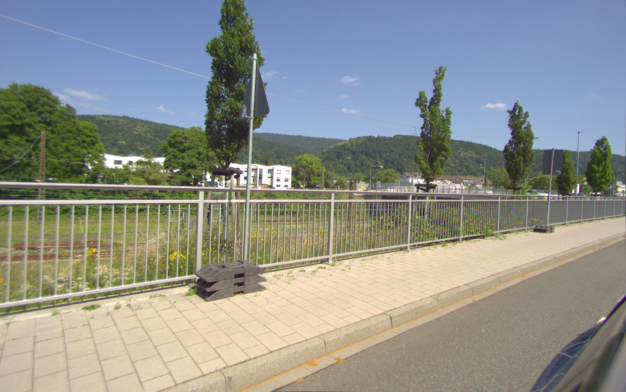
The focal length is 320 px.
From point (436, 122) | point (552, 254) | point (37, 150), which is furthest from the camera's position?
point (37, 150)

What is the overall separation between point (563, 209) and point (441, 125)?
871 centimetres

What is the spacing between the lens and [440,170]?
10.4m

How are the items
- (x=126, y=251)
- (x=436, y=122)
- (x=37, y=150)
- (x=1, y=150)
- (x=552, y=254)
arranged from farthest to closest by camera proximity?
(x=37, y=150), (x=1, y=150), (x=436, y=122), (x=552, y=254), (x=126, y=251)

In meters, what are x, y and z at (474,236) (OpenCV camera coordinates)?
(5.04, 1.30, 9.85)

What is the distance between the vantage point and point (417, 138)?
10.9 m

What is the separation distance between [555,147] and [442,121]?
474cm

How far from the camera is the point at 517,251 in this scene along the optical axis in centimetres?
768

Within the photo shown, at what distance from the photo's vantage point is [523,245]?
27.8 feet

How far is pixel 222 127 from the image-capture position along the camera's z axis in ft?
20.3

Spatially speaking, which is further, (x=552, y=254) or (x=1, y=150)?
(x=1, y=150)

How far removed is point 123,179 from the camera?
69.1m

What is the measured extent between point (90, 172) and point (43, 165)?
8.53m

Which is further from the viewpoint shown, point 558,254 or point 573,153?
point 573,153

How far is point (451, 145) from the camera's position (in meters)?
10.6

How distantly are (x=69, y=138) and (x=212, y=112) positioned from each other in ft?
248

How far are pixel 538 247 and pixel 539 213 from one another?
535cm

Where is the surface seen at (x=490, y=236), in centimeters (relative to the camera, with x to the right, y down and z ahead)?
(555, 128, 988)

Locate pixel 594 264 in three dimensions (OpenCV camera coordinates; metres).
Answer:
(6.24, 1.51, 7.06)

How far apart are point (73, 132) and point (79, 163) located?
6615mm

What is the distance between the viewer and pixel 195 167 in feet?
259

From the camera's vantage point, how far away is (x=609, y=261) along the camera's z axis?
7.43m

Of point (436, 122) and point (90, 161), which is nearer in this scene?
point (436, 122)
